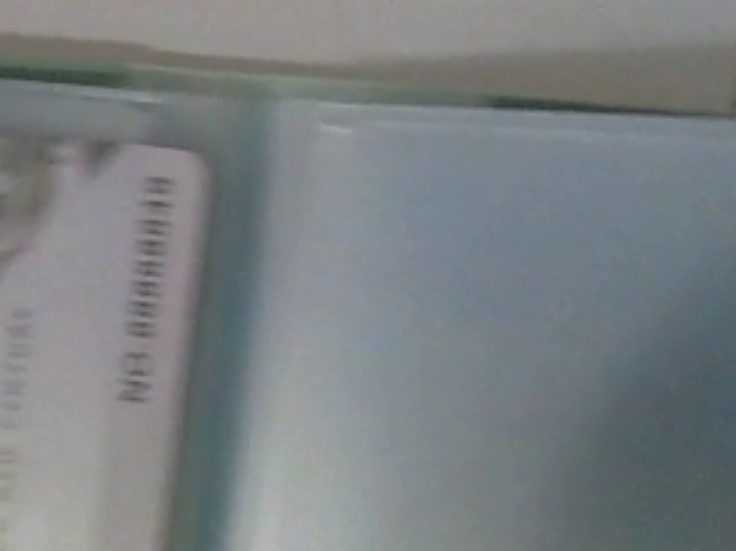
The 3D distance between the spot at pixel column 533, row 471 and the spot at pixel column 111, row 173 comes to 56 millimetres.
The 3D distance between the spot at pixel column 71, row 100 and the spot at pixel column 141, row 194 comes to 15 millimetres.
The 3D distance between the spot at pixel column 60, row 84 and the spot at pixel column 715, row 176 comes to 78 millimetres.
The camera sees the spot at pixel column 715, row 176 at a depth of 92 millimetres.
